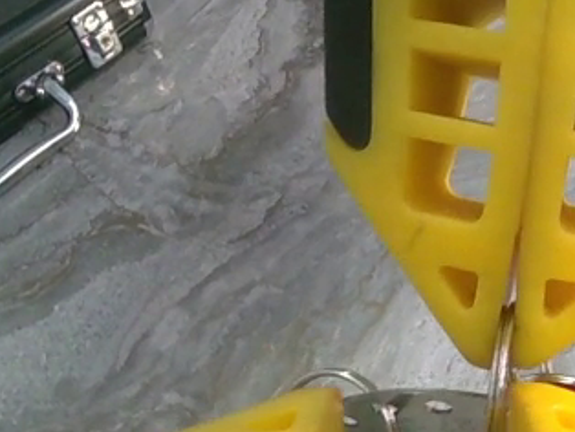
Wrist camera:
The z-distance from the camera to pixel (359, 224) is 371 millimetres.
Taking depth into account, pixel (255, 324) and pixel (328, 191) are 88 millimetres apart.
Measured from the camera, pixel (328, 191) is 394 millimetres away.
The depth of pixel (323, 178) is 402 millimetres.
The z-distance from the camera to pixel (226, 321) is 351 millimetres.
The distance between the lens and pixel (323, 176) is 402 millimetres.
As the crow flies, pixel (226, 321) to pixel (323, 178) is 99 millimetres.
